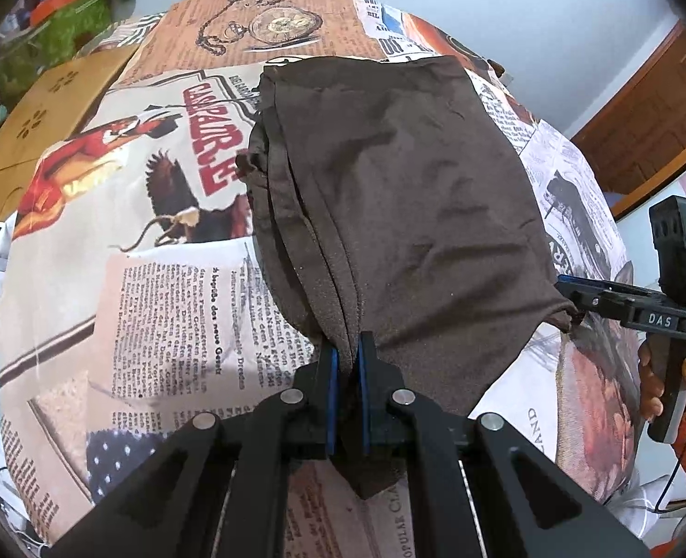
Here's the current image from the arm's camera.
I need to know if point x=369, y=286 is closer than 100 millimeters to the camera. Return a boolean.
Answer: false
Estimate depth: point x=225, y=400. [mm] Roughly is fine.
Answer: approx. 110 millimeters
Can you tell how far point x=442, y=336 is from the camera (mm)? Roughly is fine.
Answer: approx. 130 millimeters
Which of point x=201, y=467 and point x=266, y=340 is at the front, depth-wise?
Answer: point x=201, y=467
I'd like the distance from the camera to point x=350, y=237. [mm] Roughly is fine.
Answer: approx. 144 millimeters
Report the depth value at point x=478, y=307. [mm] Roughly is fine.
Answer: approx. 137 millimeters
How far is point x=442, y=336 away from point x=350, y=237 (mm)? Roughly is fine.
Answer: approx. 67 millimeters
